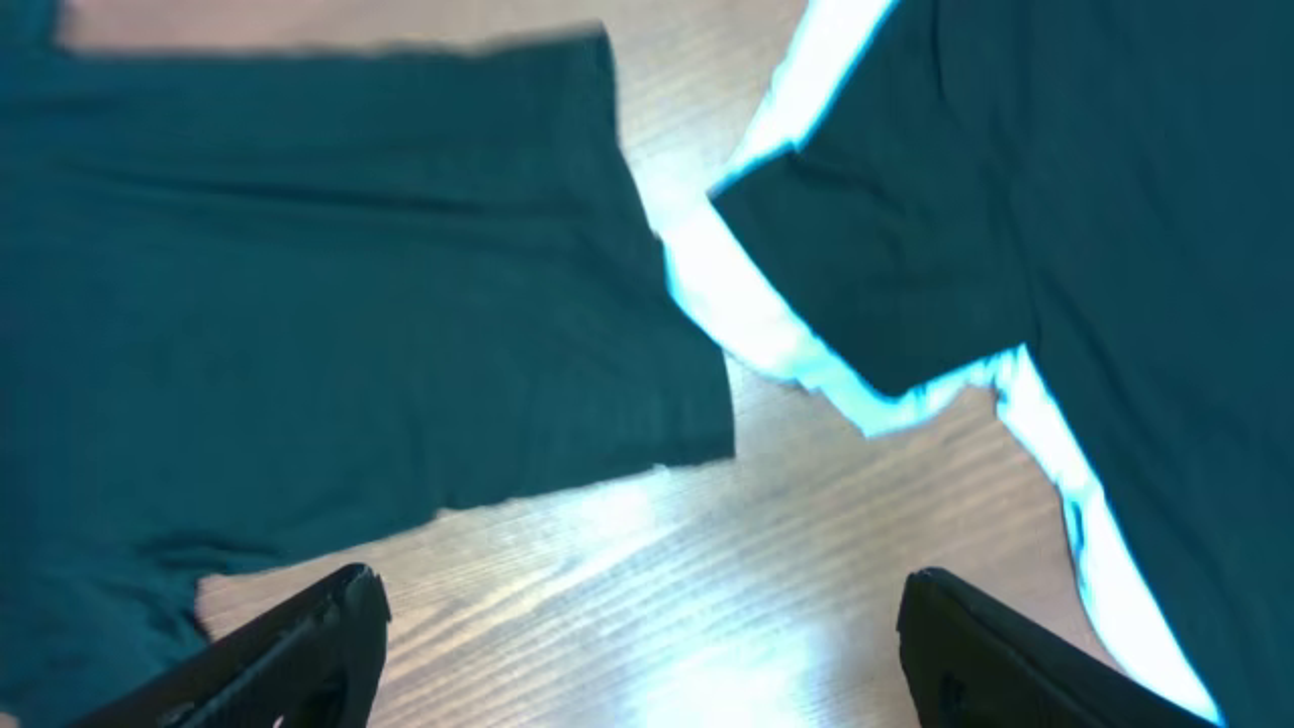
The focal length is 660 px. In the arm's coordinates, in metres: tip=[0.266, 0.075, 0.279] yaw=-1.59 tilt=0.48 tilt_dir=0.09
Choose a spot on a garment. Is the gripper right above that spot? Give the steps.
Garment: pixel (348, 334)
Spot straight below the gripper: (670, 445)
Gap right in the picture ≈ -0.197 m
Gap up in the picture ≈ 0.064 m
Picture right, in the arm's axes = (cos(yaw), sin(yaw)) = (cos(-1.59), sin(-1.59)) = (-0.019, -1.000)
Picture up, in the arm's axes = (-sin(yaw), cos(yaw)) = (1.000, -0.019)
Move = gap right × picture right + gap up × picture up = -0.197 × (-0.019, -1.000) + 0.064 × (1.000, -0.019) = (0.068, 0.196) m
Goal = tip + move = (0.266, 0.075) + (0.068, 0.196) = (0.334, 0.271) m
Distance to move = √(0.068² + 0.196²) = 0.207 m
Lined up (within 0.02 m)? 0.207 ≥ 0.02, so no
